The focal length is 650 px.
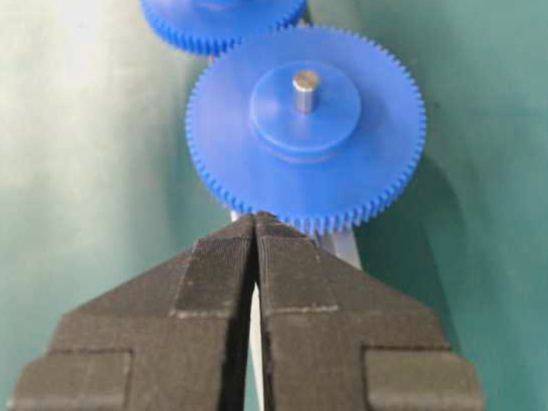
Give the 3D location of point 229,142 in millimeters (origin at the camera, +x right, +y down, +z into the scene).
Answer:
(-22, -31, 318)

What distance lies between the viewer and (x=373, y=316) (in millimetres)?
92

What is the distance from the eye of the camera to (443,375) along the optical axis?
0.081 m

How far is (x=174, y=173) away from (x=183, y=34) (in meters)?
0.077

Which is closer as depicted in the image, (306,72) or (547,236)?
(306,72)

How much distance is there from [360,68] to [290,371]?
274mm

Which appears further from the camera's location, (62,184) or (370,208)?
(62,184)

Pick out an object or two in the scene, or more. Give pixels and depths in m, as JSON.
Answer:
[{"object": "larger blue gear", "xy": [307, 124], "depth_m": 0.311}]

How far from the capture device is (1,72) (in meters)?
0.414

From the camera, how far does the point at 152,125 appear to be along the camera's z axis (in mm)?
390

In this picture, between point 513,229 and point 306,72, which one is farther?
point 513,229

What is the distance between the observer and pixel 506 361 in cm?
31.7

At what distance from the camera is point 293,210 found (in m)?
0.303

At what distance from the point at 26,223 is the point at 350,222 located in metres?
0.183

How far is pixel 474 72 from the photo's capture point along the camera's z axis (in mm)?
398

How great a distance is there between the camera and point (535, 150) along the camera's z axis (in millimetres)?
372

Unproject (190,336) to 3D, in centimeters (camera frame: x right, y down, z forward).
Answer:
(-1.1, 1.8, 8.8)

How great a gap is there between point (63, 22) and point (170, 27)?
11.6 centimetres
